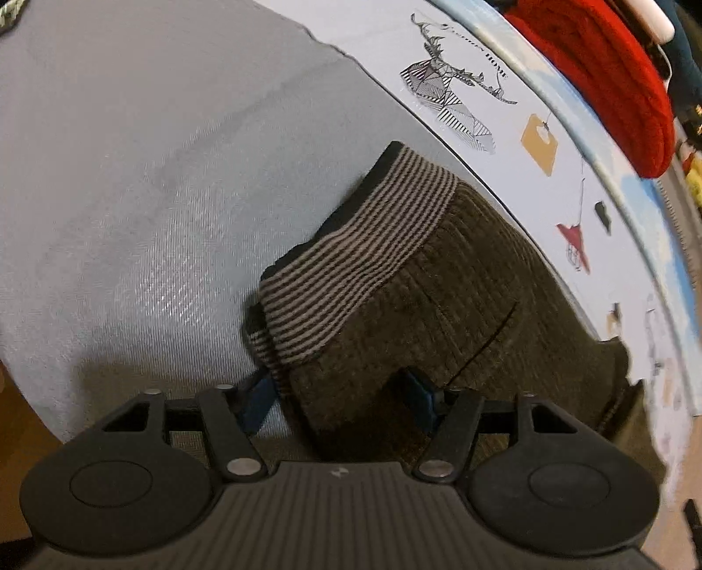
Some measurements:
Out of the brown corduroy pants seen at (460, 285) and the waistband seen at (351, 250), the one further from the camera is the brown corduroy pants.
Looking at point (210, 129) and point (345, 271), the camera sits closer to point (345, 271).
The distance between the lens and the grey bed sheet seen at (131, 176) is 152 mm.
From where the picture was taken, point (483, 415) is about 88 mm away.
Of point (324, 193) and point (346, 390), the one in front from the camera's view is point (346, 390).
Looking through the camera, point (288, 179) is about 188 mm away.
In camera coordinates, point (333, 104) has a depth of 217 mm.
